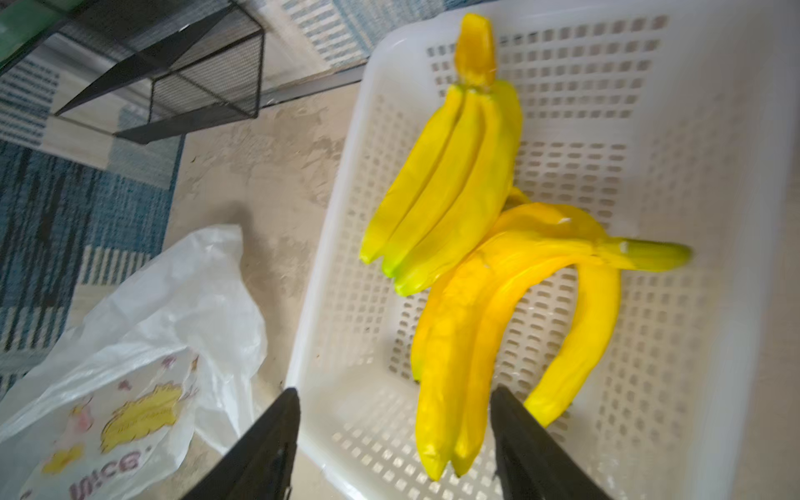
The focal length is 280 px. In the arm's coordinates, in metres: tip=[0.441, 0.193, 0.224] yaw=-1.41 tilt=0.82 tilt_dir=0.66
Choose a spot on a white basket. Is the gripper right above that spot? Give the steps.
White basket: pixel (656, 89)
Where the gripper would land: (486, 356)
Offset right in the image ≈ 0.141 m
Offset up in the image ≈ 0.190 m
Image right, in the arm's axes = (cos(yaw), sin(yaw)) = (cos(-1.41), sin(-1.41)) = (0.160, -0.987)
Image up, in the arm's axes = (-sin(yaw), cos(yaw)) = (0.987, 0.160)
Move = offset right × image right + offset up × image up = 0.141 × (0.160, -0.987) + 0.190 × (0.987, 0.160) = (0.210, -0.109) m
Target = tip + move = (0.441, 0.193) + (0.210, -0.109) = (0.651, 0.084) m
Length of the move = √(0.210² + (-0.109)²) = 0.237 m
Lined up (within 0.02 m)? 0.237 ≥ 0.02, so no
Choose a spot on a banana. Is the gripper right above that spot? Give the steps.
Banana: pixel (418, 169)
Where the gripper would land: (486, 356)
Offset right in the image ≈ -0.046 m
Offset up in the image ≈ 0.158 m
Image right, in the arm's axes = (cos(yaw), sin(yaw)) = (cos(-1.41), sin(-1.41)) = (0.160, -0.987)
Image up, in the arm's axes = (-sin(yaw), cos(yaw)) = (0.987, 0.160)
Move = offset right × image right + offset up × image up = -0.046 × (0.160, -0.987) + 0.158 × (0.987, 0.160) = (0.149, 0.071) m
Target = tip + move = (0.441, 0.193) + (0.149, 0.071) = (0.590, 0.264) m
Length of the move = √(0.149² + 0.071²) = 0.165 m
Lined up (within 0.02 m)? 0.165 ≥ 0.02, so no
